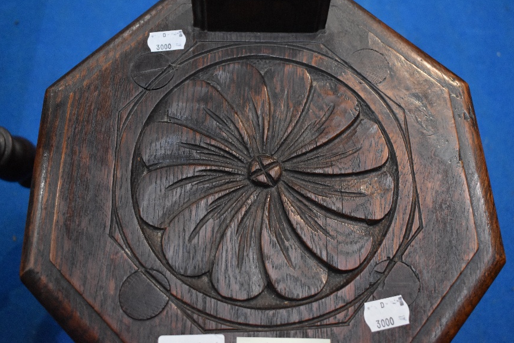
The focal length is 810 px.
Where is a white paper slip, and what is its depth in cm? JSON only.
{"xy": [386, 313], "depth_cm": 52.3}
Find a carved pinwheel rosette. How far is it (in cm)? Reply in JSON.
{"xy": [265, 185], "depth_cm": 56.5}
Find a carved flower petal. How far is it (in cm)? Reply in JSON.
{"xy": [180, 190], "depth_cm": 56.2}
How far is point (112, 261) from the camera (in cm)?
53.3
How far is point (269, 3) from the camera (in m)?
0.603
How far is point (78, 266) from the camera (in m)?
0.530
